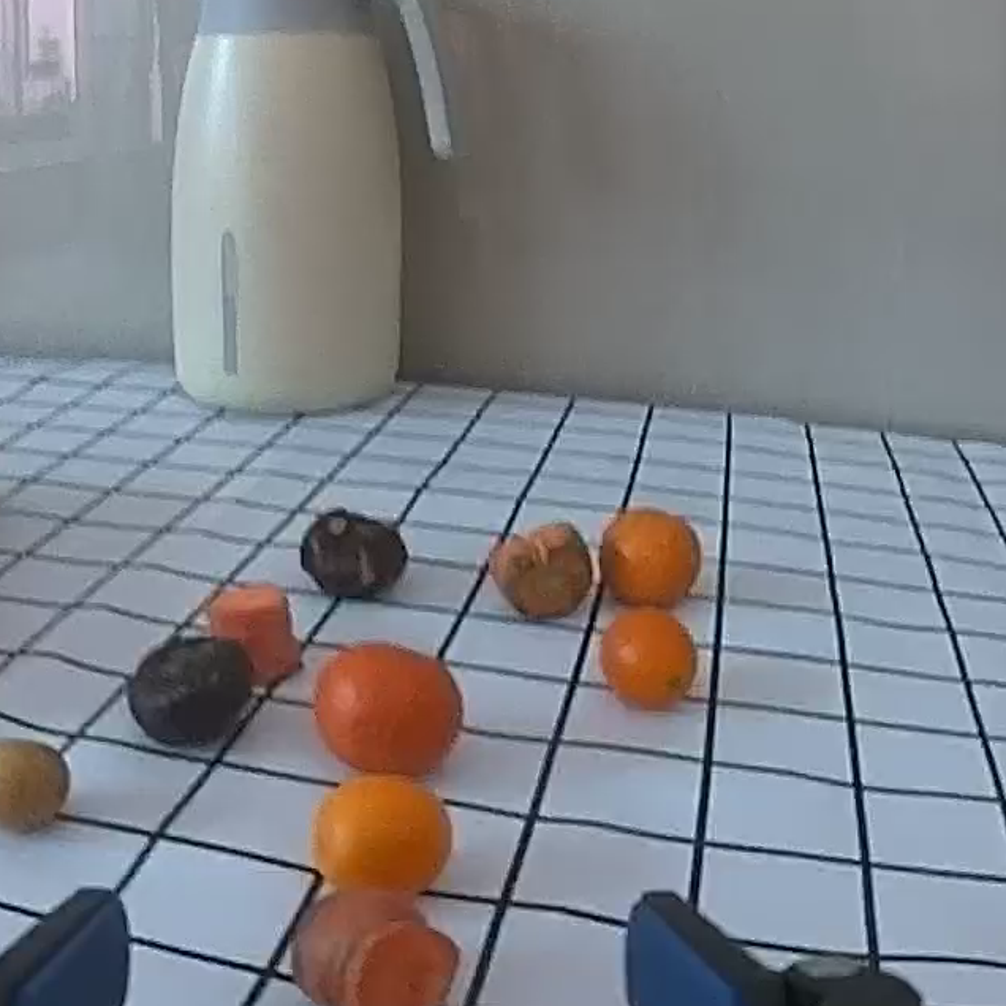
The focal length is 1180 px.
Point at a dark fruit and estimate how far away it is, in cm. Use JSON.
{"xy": [355, 554], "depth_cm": 43.7}
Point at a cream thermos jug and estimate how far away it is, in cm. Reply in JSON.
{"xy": [285, 212], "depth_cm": 60.4}
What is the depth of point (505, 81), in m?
0.648
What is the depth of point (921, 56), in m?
0.573
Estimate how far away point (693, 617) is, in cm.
43.5
